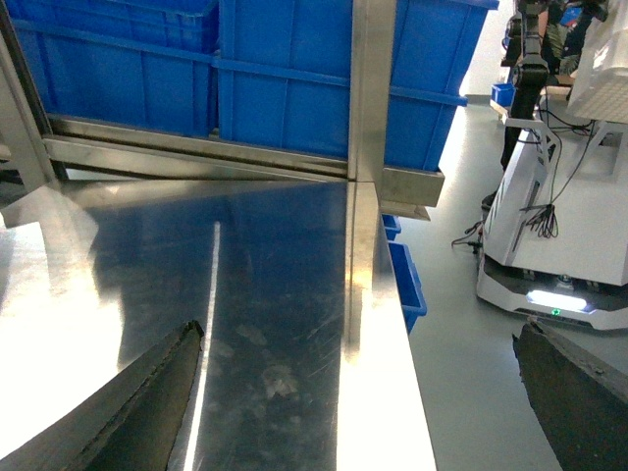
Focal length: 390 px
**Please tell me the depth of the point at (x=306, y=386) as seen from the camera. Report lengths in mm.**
338 millimetres

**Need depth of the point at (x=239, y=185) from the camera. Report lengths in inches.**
29 inches

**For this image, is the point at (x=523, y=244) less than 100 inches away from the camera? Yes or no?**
Yes

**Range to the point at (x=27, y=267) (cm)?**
49 centimetres

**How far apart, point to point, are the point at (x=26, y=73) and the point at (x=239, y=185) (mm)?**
414 millimetres

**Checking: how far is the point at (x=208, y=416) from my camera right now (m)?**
0.31 metres

